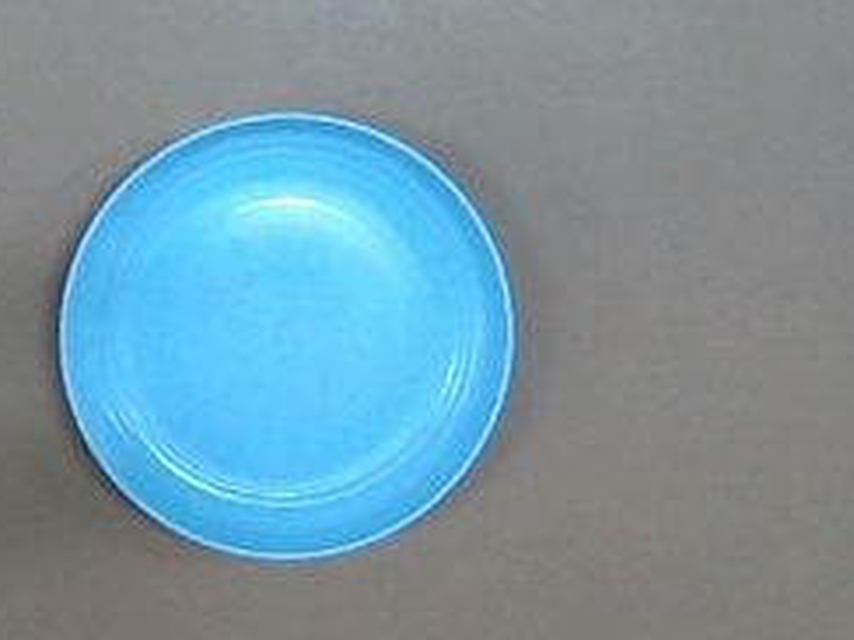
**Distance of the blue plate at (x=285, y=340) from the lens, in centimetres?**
That's 61.0 centimetres.

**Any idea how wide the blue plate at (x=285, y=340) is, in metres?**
It's about 0.198 metres across.

